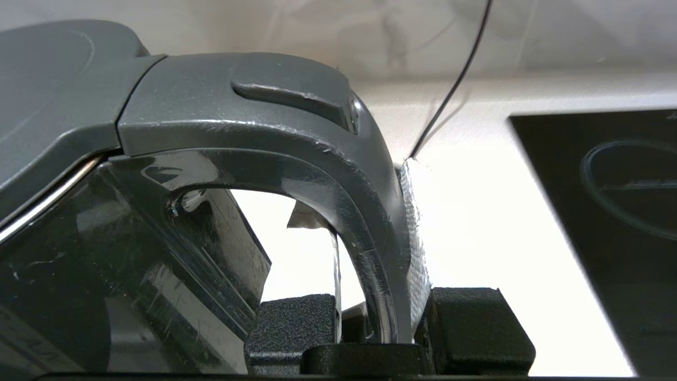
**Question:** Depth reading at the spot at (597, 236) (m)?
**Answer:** 0.437 metres

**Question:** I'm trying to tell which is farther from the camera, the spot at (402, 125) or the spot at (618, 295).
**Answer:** the spot at (402, 125)

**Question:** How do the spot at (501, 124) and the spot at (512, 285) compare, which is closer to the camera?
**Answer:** the spot at (512, 285)

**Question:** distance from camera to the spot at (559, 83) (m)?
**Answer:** 0.645 metres

